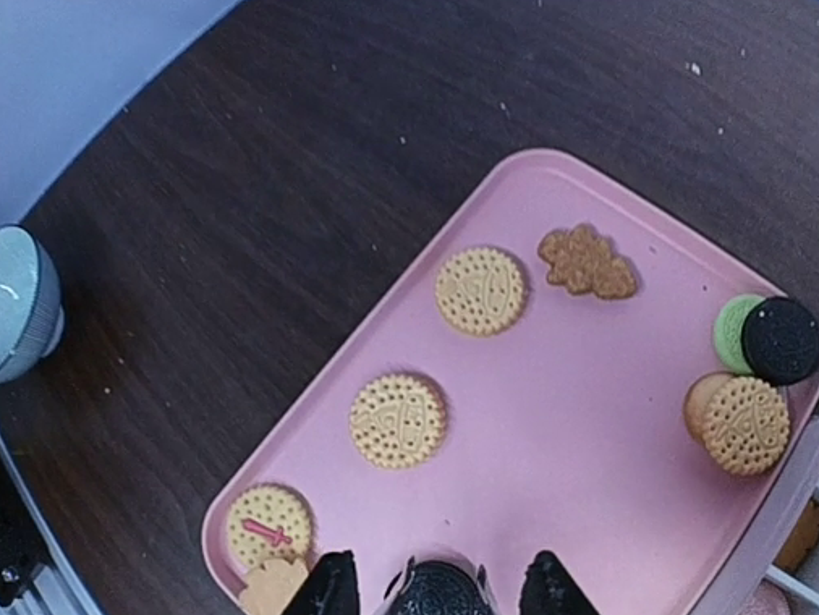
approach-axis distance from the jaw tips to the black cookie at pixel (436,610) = 8.4 centimeters.
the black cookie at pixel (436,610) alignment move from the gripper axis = 0.1 centimeters to the right and 14.6 centimeters down.
